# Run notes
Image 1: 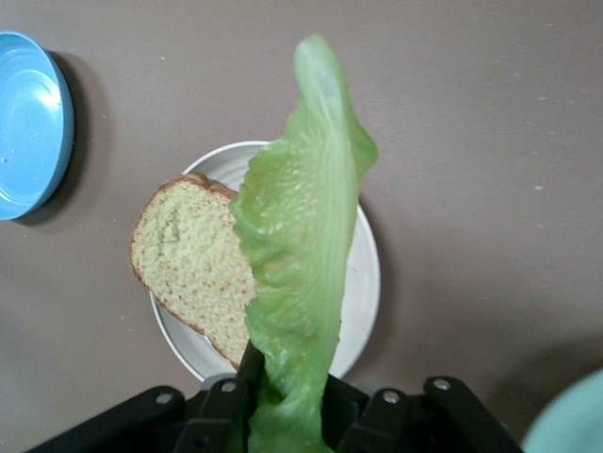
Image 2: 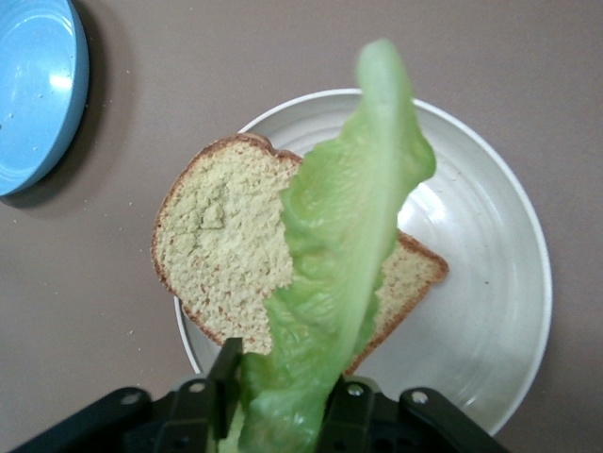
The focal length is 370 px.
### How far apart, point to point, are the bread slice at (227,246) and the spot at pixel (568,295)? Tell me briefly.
Roughly 171 millimetres in a straight line.

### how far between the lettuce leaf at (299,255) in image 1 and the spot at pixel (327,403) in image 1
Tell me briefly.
Around 47 millimetres.

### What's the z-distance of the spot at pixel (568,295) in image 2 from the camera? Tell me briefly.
Roughly 169 millimetres from the viewpoint.

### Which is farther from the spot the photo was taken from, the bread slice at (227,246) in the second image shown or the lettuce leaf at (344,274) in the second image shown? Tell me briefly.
The bread slice, by depth.

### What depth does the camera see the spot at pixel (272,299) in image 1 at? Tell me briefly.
126 millimetres or so.

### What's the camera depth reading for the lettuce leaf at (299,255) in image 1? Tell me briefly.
120 millimetres or so.

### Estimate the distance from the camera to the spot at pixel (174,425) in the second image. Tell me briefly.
93 millimetres, roughly.

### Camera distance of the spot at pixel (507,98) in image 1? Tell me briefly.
231 millimetres.

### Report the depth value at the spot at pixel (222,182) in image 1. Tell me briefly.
Roughly 303 millimetres.

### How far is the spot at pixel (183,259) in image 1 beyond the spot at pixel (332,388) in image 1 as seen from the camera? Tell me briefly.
Estimated 168 millimetres.

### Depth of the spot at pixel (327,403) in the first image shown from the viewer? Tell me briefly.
Maybe 113 millimetres.

